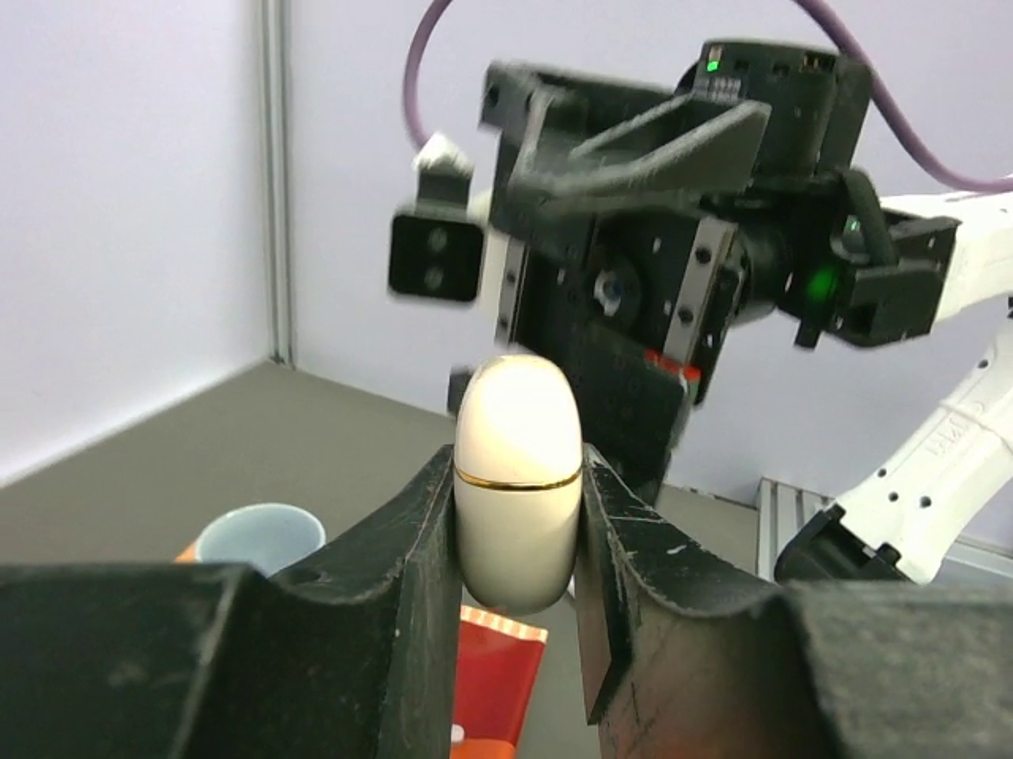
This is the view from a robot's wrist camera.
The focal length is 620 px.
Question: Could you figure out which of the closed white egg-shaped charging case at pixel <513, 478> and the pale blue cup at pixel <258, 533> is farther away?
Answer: That's the pale blue cup.

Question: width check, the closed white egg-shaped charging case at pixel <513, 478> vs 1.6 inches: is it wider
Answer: no

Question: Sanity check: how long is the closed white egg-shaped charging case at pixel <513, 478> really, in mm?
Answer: Approximately 50 millimeters.

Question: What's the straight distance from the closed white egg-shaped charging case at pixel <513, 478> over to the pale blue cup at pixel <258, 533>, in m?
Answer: The distance is about 0.421 meters.

